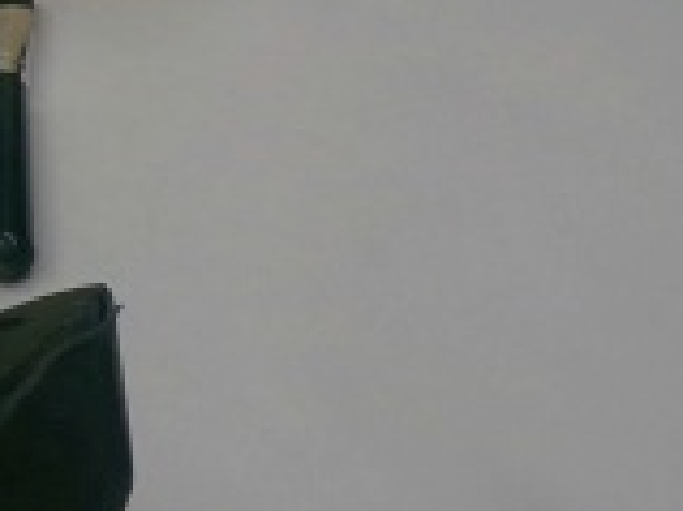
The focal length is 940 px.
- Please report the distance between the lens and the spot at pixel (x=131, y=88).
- Its depth is about 11.3 inches.
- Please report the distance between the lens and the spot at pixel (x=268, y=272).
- Its depth is about 9.0 inches.
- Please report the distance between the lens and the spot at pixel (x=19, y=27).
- Its depth is about 11.6 inches.
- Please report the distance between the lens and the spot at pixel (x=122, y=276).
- Its depth is about 8.8 inches.
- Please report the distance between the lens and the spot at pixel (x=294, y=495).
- Its depth is about 7.1 inches.
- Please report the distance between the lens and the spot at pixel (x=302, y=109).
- Its depth is about 11.4 inches.
